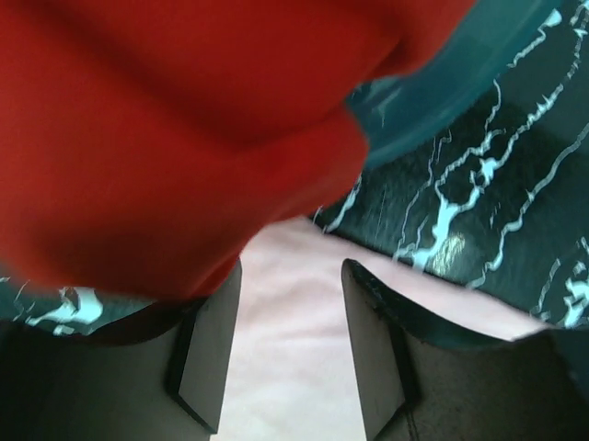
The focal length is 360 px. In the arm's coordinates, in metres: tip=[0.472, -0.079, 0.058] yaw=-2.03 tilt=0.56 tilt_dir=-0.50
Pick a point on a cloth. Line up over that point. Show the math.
Cloth: at (168, 129)
Going straight down, the gripper lands at: (290, 234)
Offset right in the picture ≈ -0.023 m
Offset up in the picture ≈ 0.060 m
Picture right, in the arm's axes = (cos(yaw), sin(yaw)) = (cos(-2.03), sin(-2.03)) = (-0.443, -0.896)
Picture up, in the arm's axes = (-sin(yaw), cos(yaw)) = (0.896, -0.443)
Move = offset right × picture right + offset up × picture up = -0.023 × (-0.443, -0.896) + 0.060 × (0.896, -0.443) = (0.064, -0.006) m
Target = tip + move = (0.472, -0.079) + (0.064, -0.006) = (0.536, -0.085) m
Length of the move = √(0.064² + (-0.006)²) = 0.064 m
Lined up before the move (within 0.02 m)? 0.064 ≥ 0.02, so no
